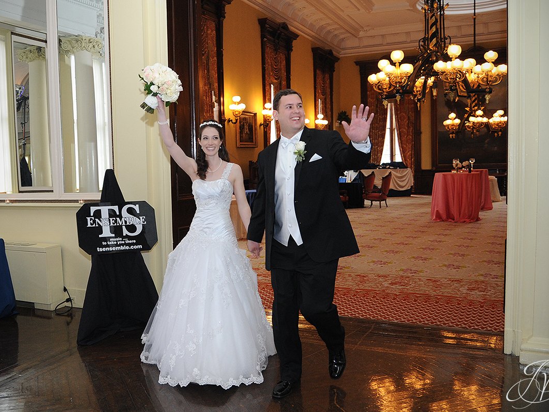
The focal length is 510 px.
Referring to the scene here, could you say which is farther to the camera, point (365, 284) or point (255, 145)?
point (255, 145)

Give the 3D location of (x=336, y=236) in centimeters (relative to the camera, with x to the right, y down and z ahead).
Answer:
(34, 17, 286)

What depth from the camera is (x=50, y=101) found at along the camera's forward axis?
5075 mm

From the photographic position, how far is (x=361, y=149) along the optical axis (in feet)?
8.56

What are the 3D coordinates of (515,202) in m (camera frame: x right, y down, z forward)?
(1.57, -0.02, 3.38)

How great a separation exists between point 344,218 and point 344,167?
0.30 meters

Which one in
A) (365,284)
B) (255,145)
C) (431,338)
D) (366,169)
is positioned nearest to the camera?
(431,338)

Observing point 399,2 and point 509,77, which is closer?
point 509,77

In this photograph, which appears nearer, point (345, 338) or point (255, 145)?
point (345, 338)

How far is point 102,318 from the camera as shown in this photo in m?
4.06

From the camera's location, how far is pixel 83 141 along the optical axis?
5.06m

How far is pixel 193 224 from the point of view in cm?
355

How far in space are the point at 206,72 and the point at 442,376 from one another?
8525 mm

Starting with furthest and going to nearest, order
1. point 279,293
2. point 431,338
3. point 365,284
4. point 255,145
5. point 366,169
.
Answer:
point 366,169 > point 255,145 > point 365,284 > point 431,338 > point 279,293

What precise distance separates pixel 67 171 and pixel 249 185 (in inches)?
278

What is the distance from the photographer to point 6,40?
557 cm

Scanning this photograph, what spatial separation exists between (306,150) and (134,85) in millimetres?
2308

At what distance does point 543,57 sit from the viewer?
3.24 meters

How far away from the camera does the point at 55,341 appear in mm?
4026

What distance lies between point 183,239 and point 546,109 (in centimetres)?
250

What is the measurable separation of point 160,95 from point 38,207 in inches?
102

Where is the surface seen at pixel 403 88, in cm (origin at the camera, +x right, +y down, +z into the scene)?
(237, -217, 949)

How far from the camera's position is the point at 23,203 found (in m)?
5.31
